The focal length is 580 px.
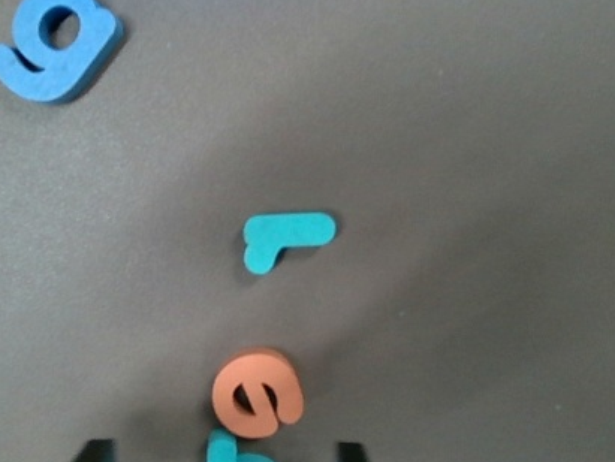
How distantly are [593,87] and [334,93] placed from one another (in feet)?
0.250

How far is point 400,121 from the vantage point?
171 millimetres

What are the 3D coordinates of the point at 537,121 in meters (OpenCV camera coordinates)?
(0.067, -0.032, 0.176)

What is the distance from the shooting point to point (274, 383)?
0.164m

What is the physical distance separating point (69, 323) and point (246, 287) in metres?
0.053

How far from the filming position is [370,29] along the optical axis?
0.553 feet

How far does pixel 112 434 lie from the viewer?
0.169 m

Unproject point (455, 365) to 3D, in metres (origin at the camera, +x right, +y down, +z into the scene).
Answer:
(0.045, 0.041, 0.179)

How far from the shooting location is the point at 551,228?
0.585 ft

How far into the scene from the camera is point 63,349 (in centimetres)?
16.5

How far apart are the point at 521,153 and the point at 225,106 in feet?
0.288

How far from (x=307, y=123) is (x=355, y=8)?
0.035 meters

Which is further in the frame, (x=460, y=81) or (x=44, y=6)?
(x=460, y=81)

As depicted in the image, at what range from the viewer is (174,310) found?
0.168 meters

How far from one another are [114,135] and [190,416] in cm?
8.6

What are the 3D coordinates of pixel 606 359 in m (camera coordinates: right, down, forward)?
(0.093, 0.040, 0.184)

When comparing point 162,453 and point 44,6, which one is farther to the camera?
point 162,453

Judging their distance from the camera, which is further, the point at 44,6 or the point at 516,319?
the point at 516,319

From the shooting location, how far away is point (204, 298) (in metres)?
0.169

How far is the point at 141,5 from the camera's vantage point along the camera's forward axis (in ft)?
0.529

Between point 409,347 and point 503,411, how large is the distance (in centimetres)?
3.7
